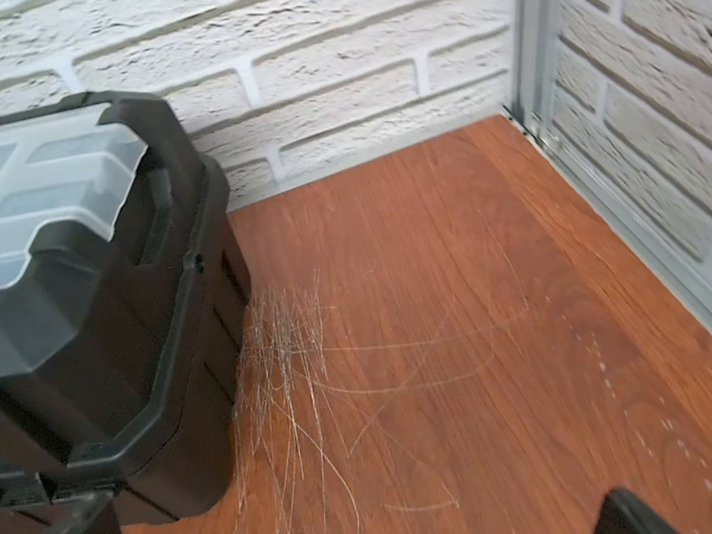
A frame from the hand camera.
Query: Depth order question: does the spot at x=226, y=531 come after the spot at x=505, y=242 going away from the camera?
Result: no
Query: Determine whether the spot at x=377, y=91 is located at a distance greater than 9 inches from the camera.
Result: yes
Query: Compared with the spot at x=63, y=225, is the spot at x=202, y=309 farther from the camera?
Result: yes
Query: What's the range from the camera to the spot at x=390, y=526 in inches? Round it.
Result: 11 inches
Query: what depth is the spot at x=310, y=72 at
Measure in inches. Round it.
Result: 19 inches
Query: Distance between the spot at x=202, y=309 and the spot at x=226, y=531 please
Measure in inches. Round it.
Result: 5 inches
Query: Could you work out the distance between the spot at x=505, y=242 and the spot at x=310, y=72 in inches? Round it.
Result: 10 inches
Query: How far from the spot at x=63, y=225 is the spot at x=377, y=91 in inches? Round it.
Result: 15 inches
